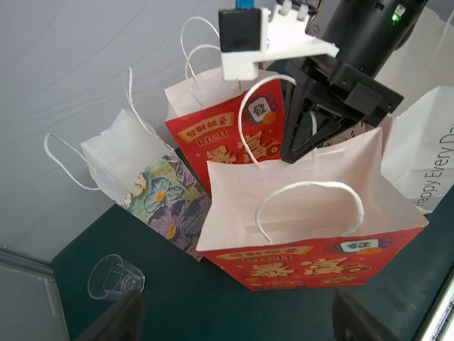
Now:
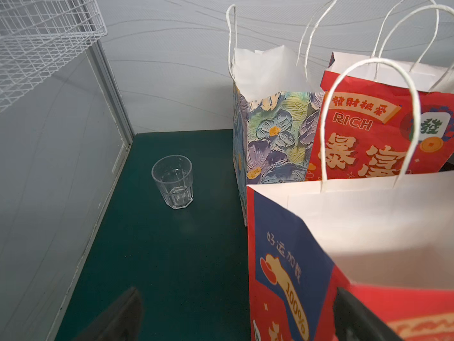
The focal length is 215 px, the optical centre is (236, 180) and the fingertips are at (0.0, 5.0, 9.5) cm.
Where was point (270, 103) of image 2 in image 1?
[140, 186]
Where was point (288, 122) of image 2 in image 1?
[165, 182]
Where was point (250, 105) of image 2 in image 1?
[124, 204]
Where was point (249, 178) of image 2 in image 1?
[170, 238]
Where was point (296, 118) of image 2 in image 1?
[169, 175]
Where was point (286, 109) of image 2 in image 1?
[156, 176]
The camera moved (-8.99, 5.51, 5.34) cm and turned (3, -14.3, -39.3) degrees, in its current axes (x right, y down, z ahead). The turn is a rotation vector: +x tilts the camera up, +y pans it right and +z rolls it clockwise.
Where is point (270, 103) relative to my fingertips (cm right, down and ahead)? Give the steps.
Same point in image 1: (140, 186)
Lens distortion: small
Without the rotation = (140, 186) rotated by (-3, 14.3, 39.3) degrees = (208, 155)
Parallax in x = 208 − 270 = -62 px
Pixels from centre = 208 − 236 = -28 px
Depth = (focal length × move right − pixels from centre × move ahead) / parallax = (215 × (-8.99) − (-28) × 5.34) / (-62) = (-1932.85 − (-149.52)) / (-62) = -1783.33 / (-62) = 28.8 cm
Right of the camera ≈ 4.5 cm
Down from the camera ≈ -9.5 cm
Offset = (right, down, depth) − fingertips = (4.5, -9.5, 28.8) − (0.0, 5.0, 9.5) = (4.5, -14.5, 19.3) cm
Between the fingers? no
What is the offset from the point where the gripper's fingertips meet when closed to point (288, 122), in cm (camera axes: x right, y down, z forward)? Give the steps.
Same point in image 1: (165, 182)
Lens distortion: small
Without the rotation = (165, 182) rotated by (-3, 14.3, 39.3) degrees = (228, 166)
Parallax in x = 228 − 288 = -60 px
Pixels from centre = 228 − 236 = -8 px
Depth = (focal length × move right − pixels from centre × move ahead) / parallax = (215 × (-8.99) − (-8) × 5.34) / (-60) = (-1932.85 − (-42.72)) / (-60) = -1890.13 / (-60) = 31.5 cm
Right of the camera ≈ 7.5 cm
Down from the camera ≈ -7.9 cm
Offset = (right, down, depth) − fingertips = (7.5, -7.9, 31.5) − (0.0, 5.0, 9.5) = (7.5, -12.9, 22.0) cm
Between the fingers? no
